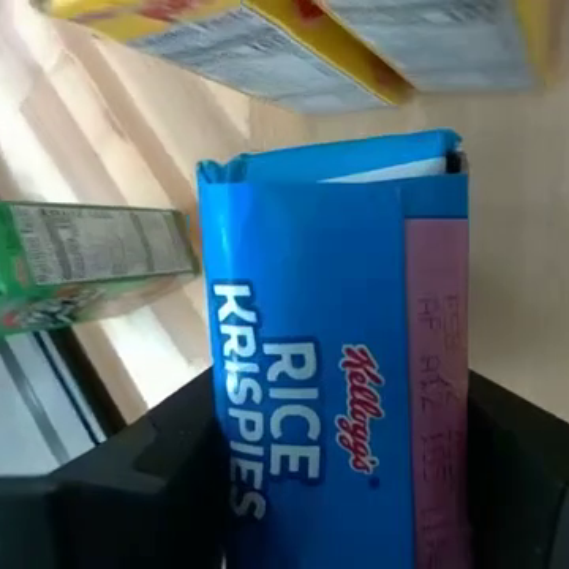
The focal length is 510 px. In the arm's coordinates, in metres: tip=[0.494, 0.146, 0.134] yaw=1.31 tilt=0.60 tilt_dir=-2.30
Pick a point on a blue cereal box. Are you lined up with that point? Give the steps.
Blue cereal box: at (331, 348)
Going straight down, the gripper lands at: (454, 321)
Offset right in the picture ≈ 0.016 m (measured in the arm's xy plane; from this camera angle, the point appears left of the landing spot)
Offset up in the picture ≈ 0.015 m (measured in the arm's xy plane; from this camera angle, the point appears below the landing spot)
Picture right, in the arm's axes = (cos(yaw), sin(yaw)) = (cos(1.31), sin(1.31)) = (0.258, 0.966)
Picture up, in the arm's axes = (-sin(yaw), cos(yaw)) = (-0.966, 0.258)
Move = offset right · picture right + offset up · picture up = 0.016 · (0.258, 0.966) + 0.015 · (-0.966, 0.258) = (-0.010, 0.019) m
Target = tip + move = (0.494, 0.146) + (-0.010, 0.019) = (0.484, 0.165) m
Length of the move = √((-0.010)² + 0.019²) = 0.021 m
Lined up (within 0.02 m)? 0.021 ≥ 0.02, so no
